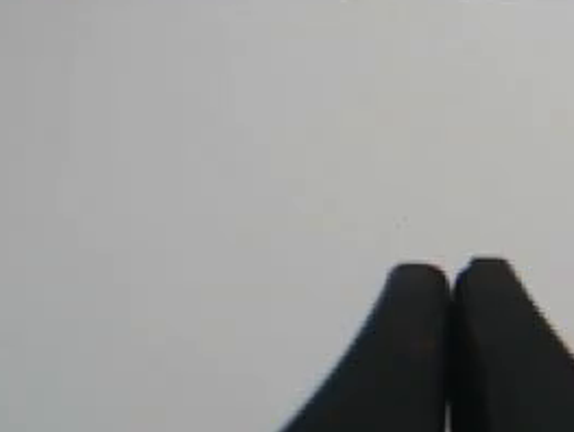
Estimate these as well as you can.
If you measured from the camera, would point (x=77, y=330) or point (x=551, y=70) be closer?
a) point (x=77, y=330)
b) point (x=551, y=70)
a) point (x=77, y=330)
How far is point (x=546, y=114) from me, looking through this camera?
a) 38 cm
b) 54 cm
b) 54 cm
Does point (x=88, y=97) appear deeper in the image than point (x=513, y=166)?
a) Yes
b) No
a) Yes
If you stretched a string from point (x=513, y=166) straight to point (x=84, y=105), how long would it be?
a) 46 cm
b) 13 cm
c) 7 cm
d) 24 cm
d) 24 cm
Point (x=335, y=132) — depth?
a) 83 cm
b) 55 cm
b) 55 cm
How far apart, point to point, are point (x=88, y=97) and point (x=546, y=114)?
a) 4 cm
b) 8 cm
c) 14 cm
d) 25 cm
d) 25 cm
